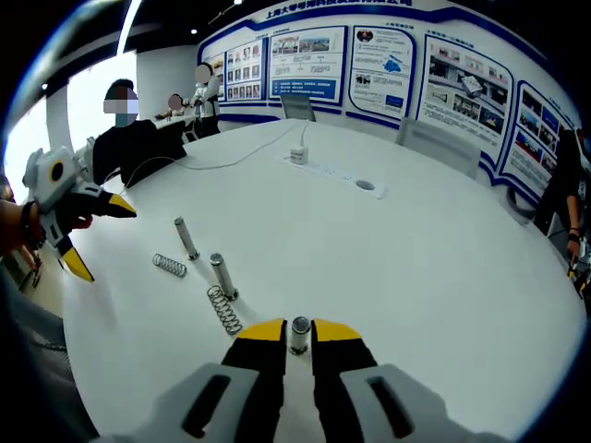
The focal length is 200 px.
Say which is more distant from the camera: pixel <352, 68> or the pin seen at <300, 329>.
pixel <352, 68>

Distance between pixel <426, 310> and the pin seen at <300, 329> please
~15.7 cm

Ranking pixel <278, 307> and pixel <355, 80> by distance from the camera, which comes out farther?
pixel <355, 80>

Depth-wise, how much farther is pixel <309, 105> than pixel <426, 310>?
~159.4 cm

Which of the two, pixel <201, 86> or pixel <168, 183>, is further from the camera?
pixel <201, 86>

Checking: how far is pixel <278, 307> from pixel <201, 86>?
~278.2 cm

